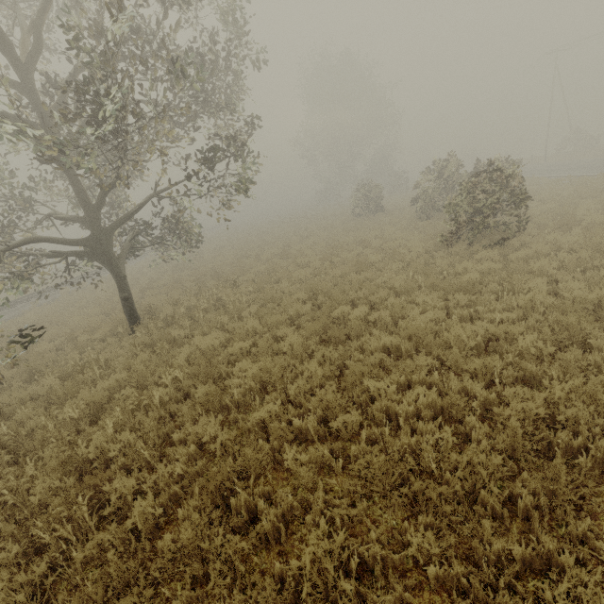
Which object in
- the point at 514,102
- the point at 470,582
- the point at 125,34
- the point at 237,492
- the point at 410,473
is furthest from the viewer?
the point at 514,102

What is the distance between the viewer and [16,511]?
4504 mm

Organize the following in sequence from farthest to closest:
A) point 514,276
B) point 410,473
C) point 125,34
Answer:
1. point 514,276
2. point 125,34
3. point 410,473

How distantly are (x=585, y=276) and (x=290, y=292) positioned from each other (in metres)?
8.78

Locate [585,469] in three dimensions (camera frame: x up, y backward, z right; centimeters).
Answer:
(-178, -320, 301)

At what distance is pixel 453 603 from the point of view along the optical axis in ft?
9.12

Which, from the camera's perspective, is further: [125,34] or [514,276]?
[514,276]

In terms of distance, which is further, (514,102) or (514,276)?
(514,102)

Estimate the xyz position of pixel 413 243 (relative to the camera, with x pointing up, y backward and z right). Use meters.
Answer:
(2.54, -13.02, 4.82)

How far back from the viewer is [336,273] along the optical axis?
1148cm

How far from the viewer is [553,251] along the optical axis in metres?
9.38

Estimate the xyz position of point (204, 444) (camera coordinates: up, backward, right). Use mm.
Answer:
(-2537, -5395, -1745)

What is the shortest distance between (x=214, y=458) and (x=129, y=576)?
1.80m

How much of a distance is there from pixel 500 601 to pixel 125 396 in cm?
718

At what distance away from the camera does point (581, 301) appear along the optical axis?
635cm

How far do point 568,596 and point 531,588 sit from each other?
47cm

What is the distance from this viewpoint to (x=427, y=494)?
3.30 metres

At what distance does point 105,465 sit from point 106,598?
2643mm

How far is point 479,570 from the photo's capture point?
113 inches

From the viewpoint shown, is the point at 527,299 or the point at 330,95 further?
the point at 330,95

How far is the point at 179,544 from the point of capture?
10.4 feet

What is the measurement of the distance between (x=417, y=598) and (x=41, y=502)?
17.0 ft

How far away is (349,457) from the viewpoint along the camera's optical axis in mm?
4473
